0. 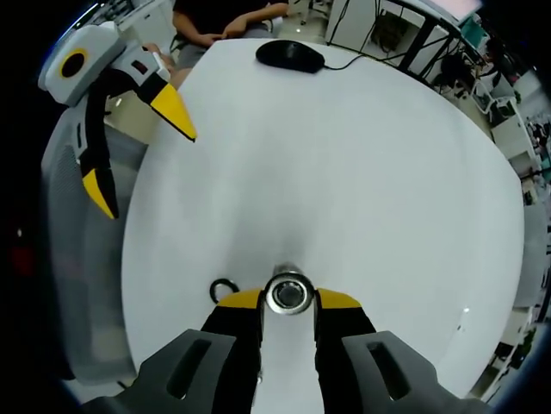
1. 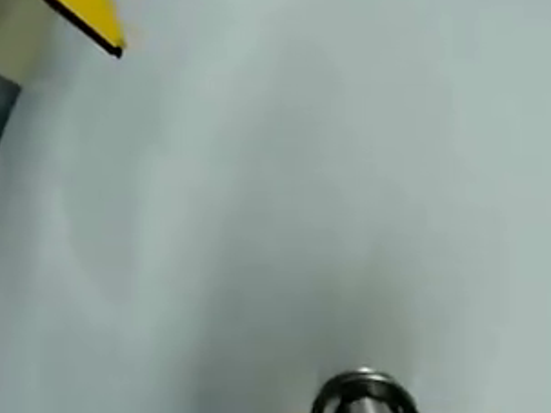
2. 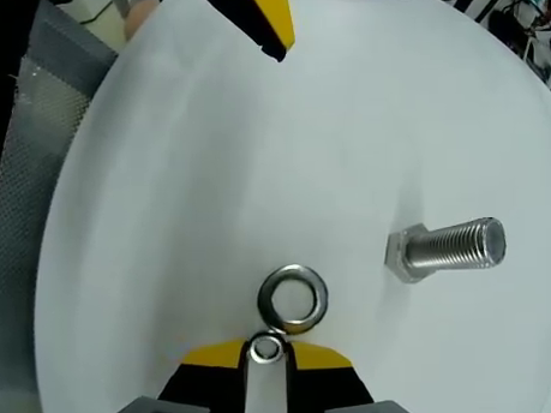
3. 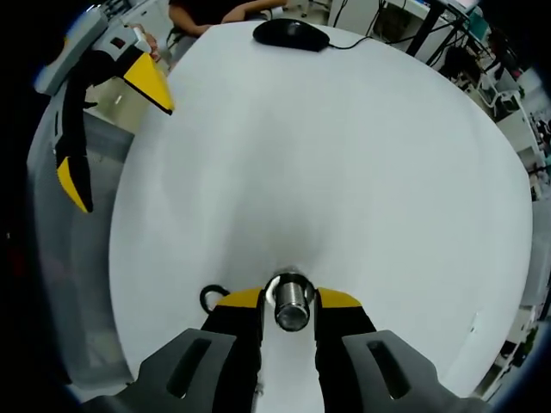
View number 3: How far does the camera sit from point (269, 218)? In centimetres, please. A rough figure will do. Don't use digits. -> Fifteen centimetres
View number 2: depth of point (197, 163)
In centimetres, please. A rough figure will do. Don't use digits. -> Fourteen centimetres
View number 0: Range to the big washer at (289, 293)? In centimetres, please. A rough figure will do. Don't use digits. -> Thirteen centimetres
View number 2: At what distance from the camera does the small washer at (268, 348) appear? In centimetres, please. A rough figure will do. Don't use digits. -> Twelve centimetres
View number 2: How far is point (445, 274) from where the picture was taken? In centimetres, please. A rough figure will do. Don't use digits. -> Thirteen centimetres
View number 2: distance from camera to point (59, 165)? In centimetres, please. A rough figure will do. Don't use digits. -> Fourteen centimetres
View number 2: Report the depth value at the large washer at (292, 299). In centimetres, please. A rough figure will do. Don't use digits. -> Twelve centimetres
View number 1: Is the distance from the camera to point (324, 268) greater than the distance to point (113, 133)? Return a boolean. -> False
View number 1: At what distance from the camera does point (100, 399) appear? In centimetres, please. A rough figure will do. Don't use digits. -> Fifteen centimetres
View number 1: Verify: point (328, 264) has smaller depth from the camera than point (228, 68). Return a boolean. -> True
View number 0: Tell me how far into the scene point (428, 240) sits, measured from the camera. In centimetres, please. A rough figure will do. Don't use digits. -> Nineteen centimetres
